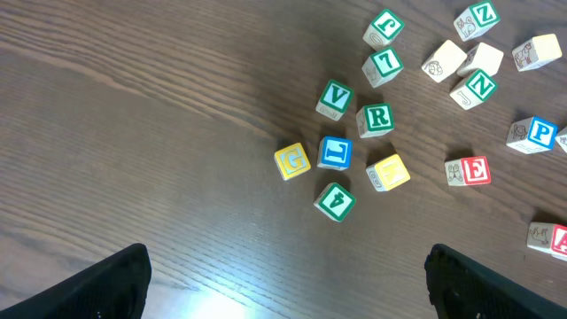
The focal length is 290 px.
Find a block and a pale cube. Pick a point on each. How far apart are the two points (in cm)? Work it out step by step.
Block: pixel (538, 51), depth ≈ 33.3 cm
Pale cube: pixel (439, 66), depth ≈ 33.2 cm
Gap in the image plane ≈ 11.7 cm
Depth gap = 33.3 − 33.2 = 0.1 cm
Distance = √(gap in the image plane² + depth gap²) = √(11.7² + 0.1²) = 11.7 cm
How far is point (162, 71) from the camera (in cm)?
34.1
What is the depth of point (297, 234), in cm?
32.2
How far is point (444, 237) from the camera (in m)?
0.329
